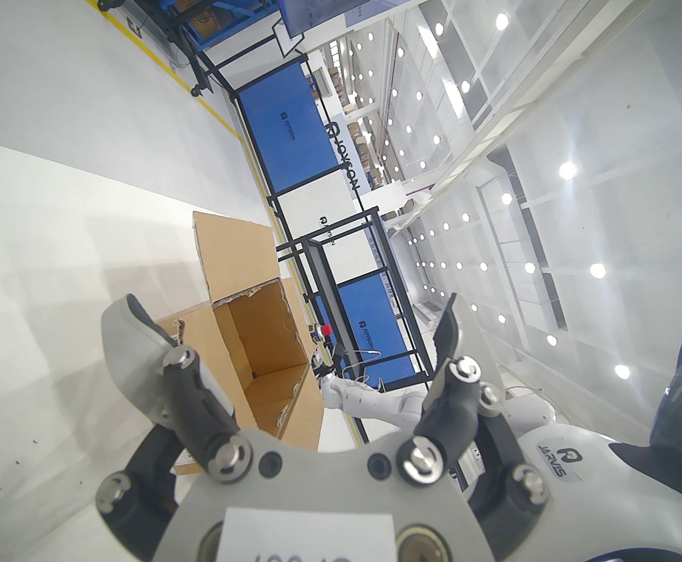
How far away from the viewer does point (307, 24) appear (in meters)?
2.170

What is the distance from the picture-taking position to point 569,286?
13.584 ft

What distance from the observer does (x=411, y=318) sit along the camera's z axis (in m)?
1.132

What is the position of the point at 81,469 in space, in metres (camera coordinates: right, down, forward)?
(-0.266, 0.200, 0.249)

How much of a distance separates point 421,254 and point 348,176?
3789 mm

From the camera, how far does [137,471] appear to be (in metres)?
0.072

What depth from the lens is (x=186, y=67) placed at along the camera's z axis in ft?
7.689

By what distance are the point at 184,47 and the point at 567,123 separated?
5005 mm

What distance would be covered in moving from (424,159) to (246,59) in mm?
4035

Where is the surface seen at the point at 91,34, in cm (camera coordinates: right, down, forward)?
(-134.2, -143.9, 124.7)

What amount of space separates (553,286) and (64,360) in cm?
610.1

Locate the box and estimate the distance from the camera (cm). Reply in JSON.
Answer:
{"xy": [234, 266], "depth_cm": 40.4}

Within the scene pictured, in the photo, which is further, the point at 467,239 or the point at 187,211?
the point at 467,239

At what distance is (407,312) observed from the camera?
1137mm

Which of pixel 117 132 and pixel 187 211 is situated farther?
pixel 117 132

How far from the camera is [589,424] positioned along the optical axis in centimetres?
411.2

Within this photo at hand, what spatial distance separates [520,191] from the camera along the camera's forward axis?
4381 mm
